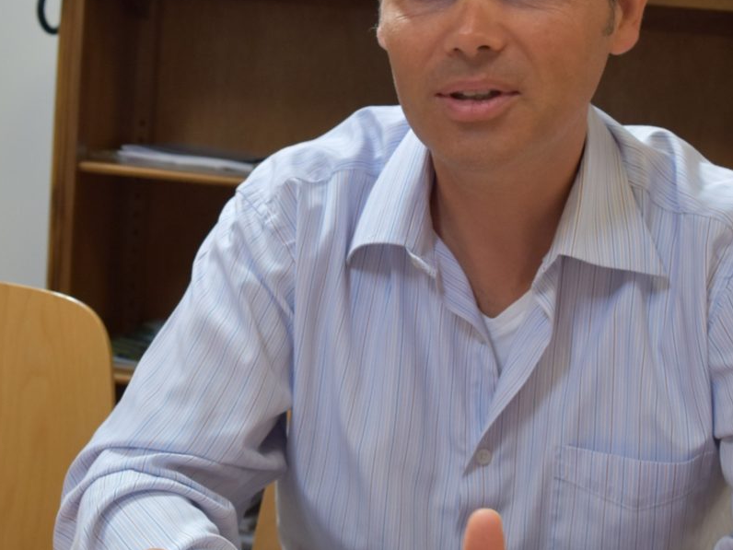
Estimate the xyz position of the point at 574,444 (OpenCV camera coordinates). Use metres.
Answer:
(0.20, 0.17, 1.26)

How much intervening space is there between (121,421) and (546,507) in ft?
1.40

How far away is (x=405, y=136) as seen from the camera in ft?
4.66

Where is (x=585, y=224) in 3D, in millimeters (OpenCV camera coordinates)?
(214, -50, 1276)

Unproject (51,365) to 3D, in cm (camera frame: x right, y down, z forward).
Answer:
(-36, 10, 142)

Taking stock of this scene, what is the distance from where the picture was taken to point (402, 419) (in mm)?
1282

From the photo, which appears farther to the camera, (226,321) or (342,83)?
(342,83)

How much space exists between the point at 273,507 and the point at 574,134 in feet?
1.79

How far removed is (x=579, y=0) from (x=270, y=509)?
0.66 meters

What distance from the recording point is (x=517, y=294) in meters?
1.36

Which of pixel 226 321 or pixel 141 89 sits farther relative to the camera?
pixel 141 89

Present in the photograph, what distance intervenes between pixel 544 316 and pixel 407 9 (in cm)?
33

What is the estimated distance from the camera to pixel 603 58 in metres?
1.32

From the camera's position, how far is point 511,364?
127cm

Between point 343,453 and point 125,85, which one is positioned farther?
point 125,85

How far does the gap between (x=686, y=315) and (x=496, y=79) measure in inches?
11.5

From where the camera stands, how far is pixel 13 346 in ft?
4.70

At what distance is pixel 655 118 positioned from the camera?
262 centimetres

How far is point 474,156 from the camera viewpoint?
1.25 metres

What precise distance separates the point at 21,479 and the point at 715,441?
29.4 inches

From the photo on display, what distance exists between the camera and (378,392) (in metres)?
1.28
